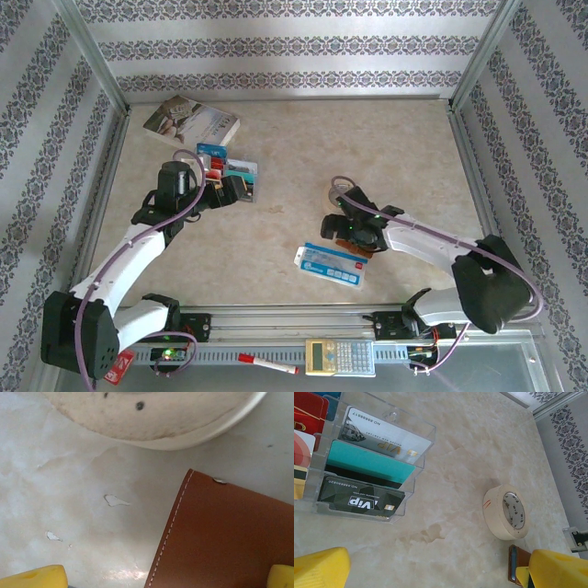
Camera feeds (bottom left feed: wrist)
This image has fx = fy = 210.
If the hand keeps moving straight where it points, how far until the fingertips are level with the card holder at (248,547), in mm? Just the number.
12

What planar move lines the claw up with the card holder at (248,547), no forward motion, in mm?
right 39; up 5

